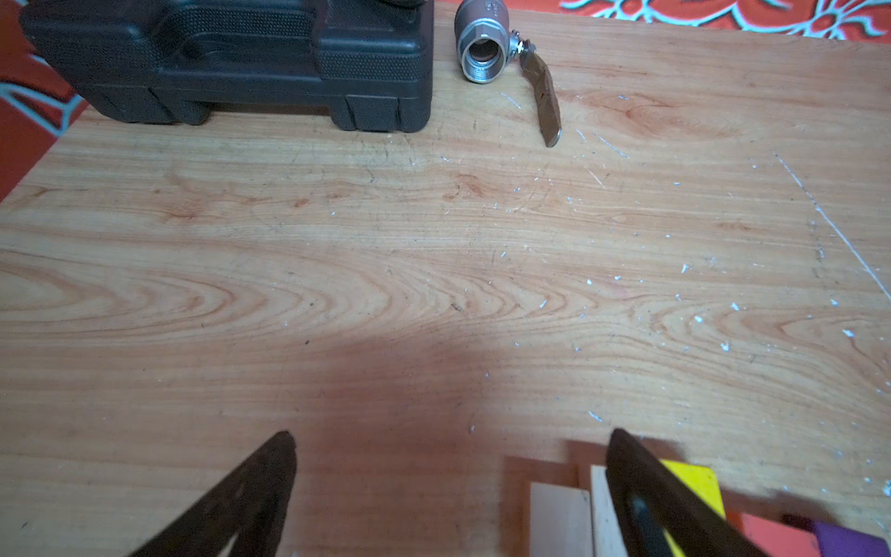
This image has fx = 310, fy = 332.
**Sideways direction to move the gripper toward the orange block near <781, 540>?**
Right

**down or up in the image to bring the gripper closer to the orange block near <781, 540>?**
Down

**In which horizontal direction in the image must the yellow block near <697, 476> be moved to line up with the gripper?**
Left

